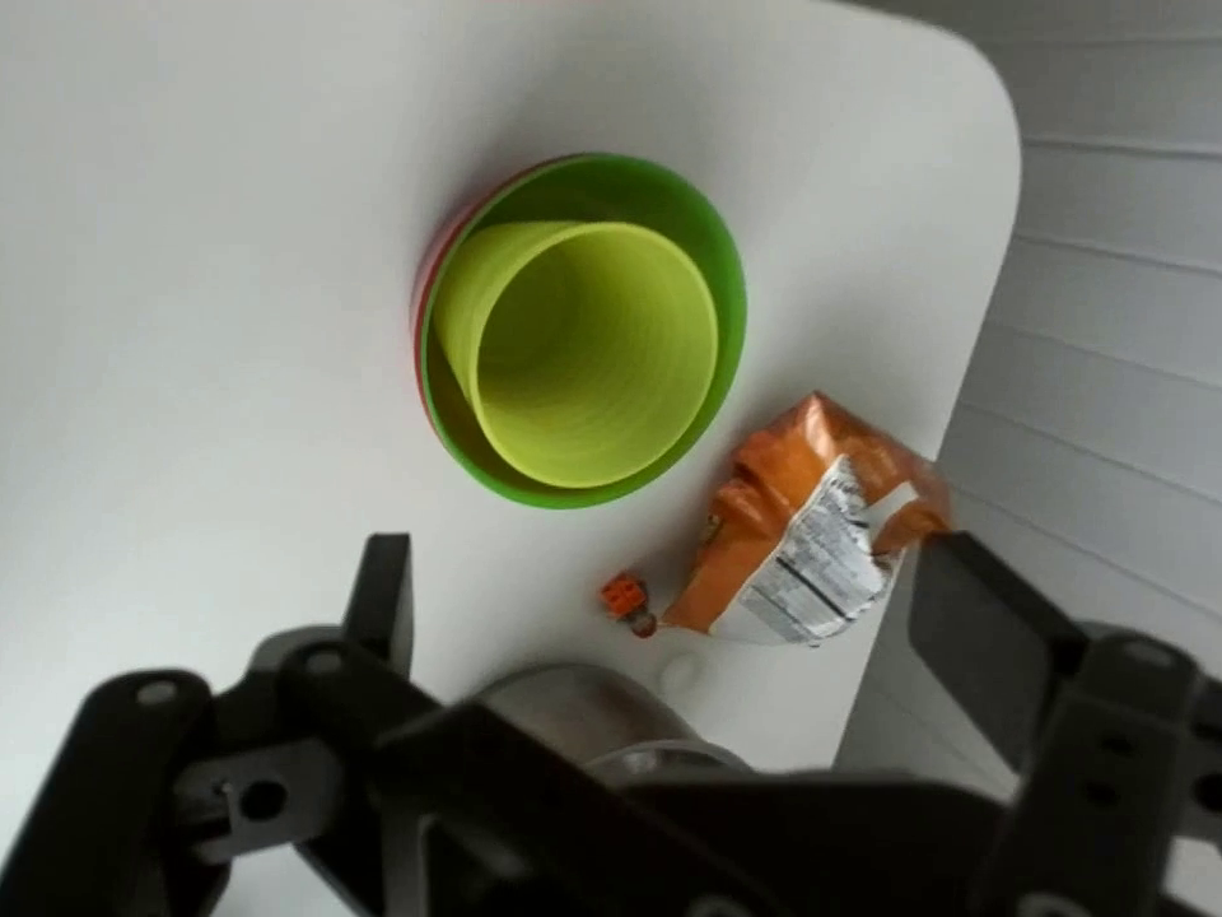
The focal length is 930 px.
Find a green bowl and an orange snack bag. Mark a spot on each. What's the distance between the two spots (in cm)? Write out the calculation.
Green bowl: pixel (593, 186), depth: about 32.0 cm
Orange snack bag: pixel (831, 498), depth: about 39.7 cm
Gap in the image plane: about 15.5 cm
Depth gap = 39.7 - 32.0 = 7.7 cm
Distance = sqrt(gap in the image plane^2 + depth gap^2) = sqrt(15.5^2 + 7.7^2) = 17.3 cm
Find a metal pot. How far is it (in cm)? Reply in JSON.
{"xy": [577, 704], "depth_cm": 41.5}
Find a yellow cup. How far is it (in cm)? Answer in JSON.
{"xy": [570, 303], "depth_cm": 36.1}
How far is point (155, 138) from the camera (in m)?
0.297
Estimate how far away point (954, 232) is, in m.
0.423
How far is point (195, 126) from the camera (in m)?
0.300
